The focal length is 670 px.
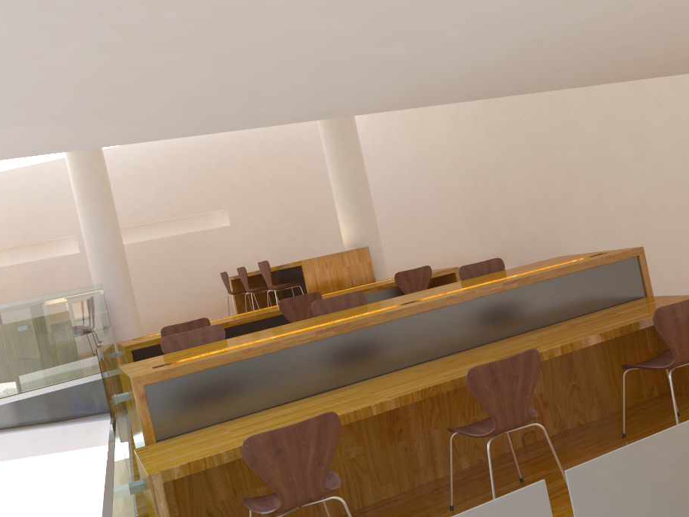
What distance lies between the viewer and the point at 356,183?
749cm

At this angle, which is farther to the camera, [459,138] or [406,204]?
[406,204]

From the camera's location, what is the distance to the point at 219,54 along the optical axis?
87 cm

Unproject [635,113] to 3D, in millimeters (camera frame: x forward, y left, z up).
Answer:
(5818, -2515, 1253)

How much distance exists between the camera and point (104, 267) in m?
7.63

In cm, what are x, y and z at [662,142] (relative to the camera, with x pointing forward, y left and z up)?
(564, -266, 97)

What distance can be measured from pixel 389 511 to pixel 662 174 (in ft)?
13.1

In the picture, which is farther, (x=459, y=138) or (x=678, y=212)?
(x=459, y=138)

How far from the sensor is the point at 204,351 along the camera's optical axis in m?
3.47

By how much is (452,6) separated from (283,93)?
357 mm

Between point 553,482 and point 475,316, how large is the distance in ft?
3.17

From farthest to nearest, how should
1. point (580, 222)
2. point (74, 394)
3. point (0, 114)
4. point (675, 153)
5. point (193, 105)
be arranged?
point (580, 222) → point (74, 394) → point (675, 153) → point (193, 105) → point (0, 114)

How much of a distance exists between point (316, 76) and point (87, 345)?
535cm

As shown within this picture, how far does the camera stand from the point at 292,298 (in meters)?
5.51

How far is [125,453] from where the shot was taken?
3.13m

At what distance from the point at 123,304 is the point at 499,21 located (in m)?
7.29

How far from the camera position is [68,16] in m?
0.66

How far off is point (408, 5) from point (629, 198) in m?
5.78

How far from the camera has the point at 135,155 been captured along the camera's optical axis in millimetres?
9707

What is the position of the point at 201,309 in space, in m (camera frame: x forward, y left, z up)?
(9.91, 2.14, -0.76)

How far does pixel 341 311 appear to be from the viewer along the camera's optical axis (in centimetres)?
413

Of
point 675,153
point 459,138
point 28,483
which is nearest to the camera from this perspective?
point 675,153

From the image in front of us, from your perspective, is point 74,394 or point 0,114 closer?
point 0,114
